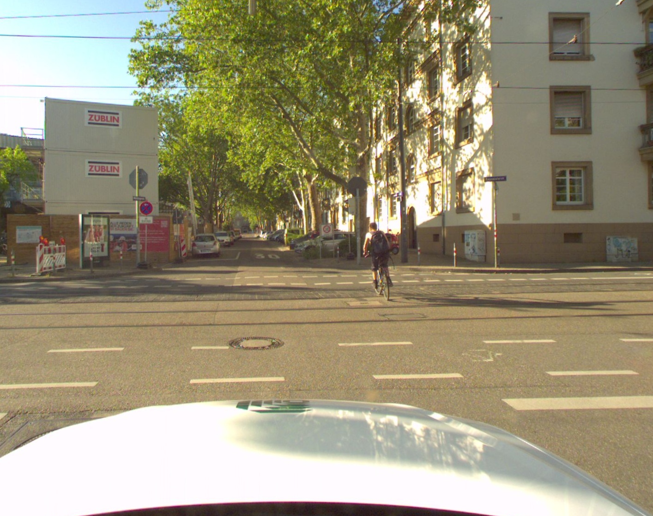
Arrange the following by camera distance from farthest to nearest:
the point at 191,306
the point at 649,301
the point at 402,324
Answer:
the point at 649,301 → the point at 191,306 → the point at 402,324

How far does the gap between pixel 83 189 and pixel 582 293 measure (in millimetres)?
22917

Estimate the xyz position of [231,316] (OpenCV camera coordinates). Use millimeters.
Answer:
(-1826, 1073, 8238)

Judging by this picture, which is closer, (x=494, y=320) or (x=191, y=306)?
(x=494, y=320)

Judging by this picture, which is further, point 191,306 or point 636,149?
point 636,149

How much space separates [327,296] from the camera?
11.1m

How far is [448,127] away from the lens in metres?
23.8

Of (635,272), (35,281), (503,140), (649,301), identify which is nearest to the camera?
(649,301)

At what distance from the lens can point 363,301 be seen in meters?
10.2

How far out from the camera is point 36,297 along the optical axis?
1057cm

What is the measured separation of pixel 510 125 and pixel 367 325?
15.6m

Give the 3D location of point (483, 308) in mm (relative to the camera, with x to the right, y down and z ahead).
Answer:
(2995, 952, 9447)

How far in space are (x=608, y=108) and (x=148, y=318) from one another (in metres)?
21.0

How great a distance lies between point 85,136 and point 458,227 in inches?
801

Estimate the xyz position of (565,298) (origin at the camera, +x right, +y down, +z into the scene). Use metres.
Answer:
(5.10, 0.85, 10.71)

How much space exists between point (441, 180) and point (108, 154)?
60.6 feet

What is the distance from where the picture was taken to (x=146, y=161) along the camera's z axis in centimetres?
2455

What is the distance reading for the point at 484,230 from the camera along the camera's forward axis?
20.6m

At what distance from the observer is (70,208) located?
22670mm

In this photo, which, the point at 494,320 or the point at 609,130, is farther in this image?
the point at 609,130

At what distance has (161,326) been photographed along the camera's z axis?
23.6ft

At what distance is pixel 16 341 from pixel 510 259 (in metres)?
18.5

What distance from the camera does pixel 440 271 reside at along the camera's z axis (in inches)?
719
